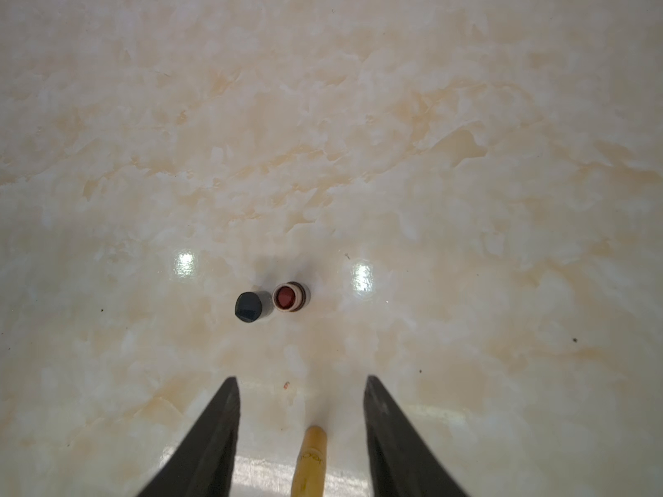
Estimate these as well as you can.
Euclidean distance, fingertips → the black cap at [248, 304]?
10.9 cm
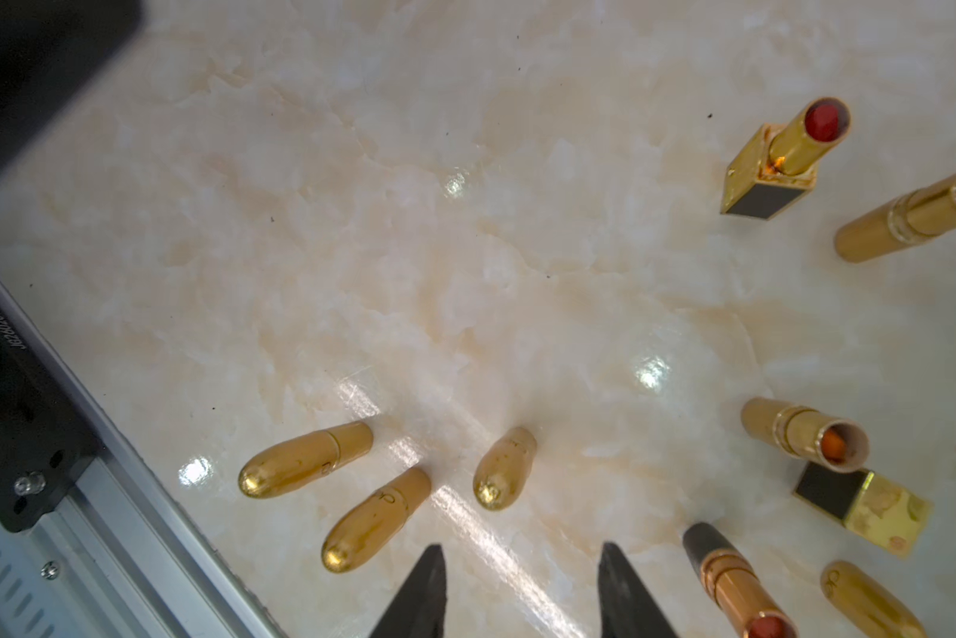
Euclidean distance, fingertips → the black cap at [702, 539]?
11.8 cm
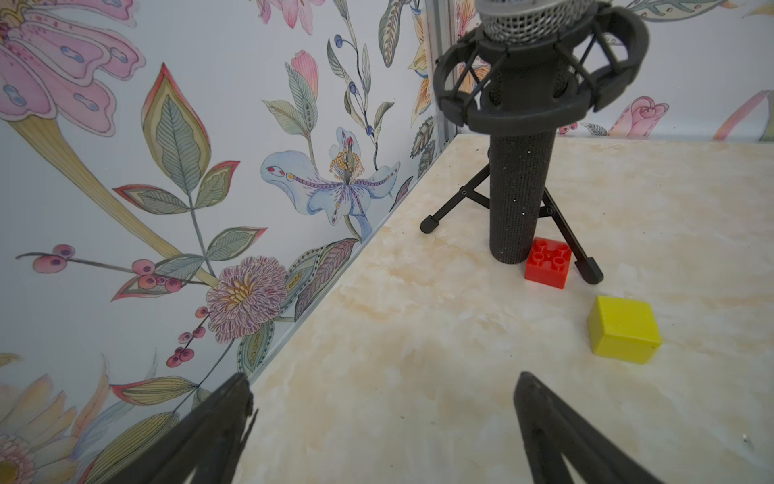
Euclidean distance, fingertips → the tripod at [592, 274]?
22.2 cm
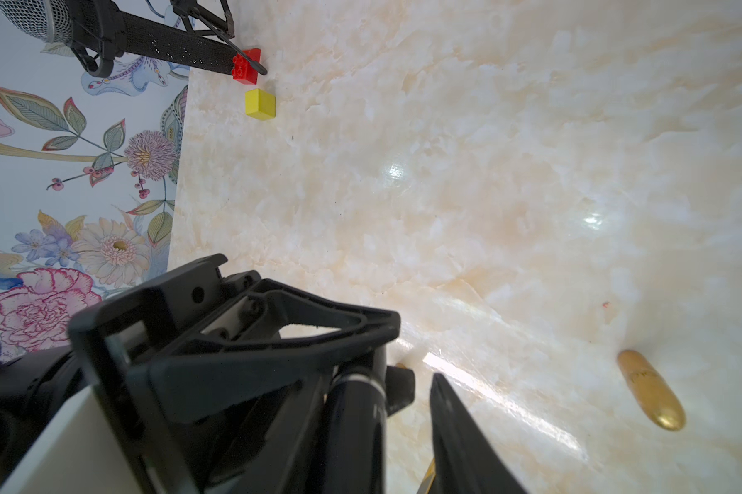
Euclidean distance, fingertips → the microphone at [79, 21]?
42.6 cm
